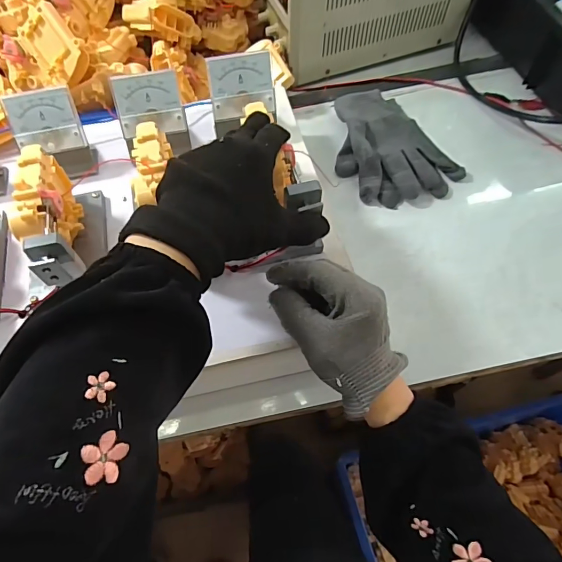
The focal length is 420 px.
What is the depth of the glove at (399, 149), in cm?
50.3
